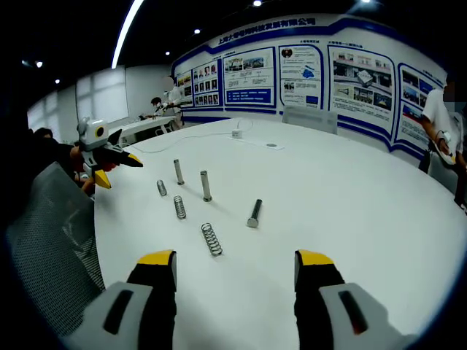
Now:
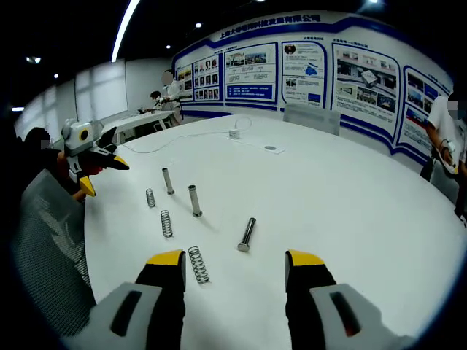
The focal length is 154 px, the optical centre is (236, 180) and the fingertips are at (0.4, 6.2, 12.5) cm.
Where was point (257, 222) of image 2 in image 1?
[263, 203]
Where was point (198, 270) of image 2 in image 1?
[211, 244]
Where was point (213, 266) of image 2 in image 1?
[225, 241]
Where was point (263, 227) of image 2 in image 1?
[268, 207]
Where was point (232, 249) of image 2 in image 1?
[242, 225]
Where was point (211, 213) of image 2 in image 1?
[220, 198]
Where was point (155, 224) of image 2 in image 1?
[168, 209]
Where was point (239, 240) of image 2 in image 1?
[248, 217]
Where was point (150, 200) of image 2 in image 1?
[162, 190]
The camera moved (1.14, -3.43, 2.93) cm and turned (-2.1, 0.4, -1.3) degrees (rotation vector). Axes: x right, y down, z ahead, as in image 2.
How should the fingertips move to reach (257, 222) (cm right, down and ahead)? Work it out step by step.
In image 1: (263, 203)
Lens distortion: small
Without the rotation = (263, 203) rotated by (2.1, -0.4, 1.3) degrees = (261, 198)
Shift in y = 198 - 222 = -24 px
Pixels from centre = 198 - 180 = 18 px
Depth = (focal length · move down - pixels from centre · move ahead) / shift = (154 · (-3.43) - 18 · 2.93) / (-24) = (-528.22 - 52.74) / (-24) = -580.96 / (-24) = 24.2 cm
Right of the camera = (x - centre x) · depth / focal length = (257 - 236) · 24.2 / 154 = 3.3 cm
Down from the camera = (y - centre y) · depth / focal length = (222 - 180) · 24.2 / 154 = 6.6 cm
From the fingertips = (right, down, depth) - fingertips = (3.3, 6.6, 24.2) - (0.4, 6.2, 12.5) = (2.9, 0.4, 11.7) cm
Would closing now pinch that exact spot? no
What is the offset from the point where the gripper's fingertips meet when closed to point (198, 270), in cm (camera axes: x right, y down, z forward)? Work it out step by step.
In image 1: (211, 244)
Lens distortion: too large to triangulate
Depth ≈ 16.8 cm
Right of the camera ≈ -4.8 cm
Down from the camera ≈ 11.3 cm
From the fingertips = (right, down, depth) - fingertips = (-4.8, 11.3, 16.8) - (0.4, 6.2, 12.5) = (-5.2, 5.1, 4.3) cm
Would closing now pinch that exact spot? no
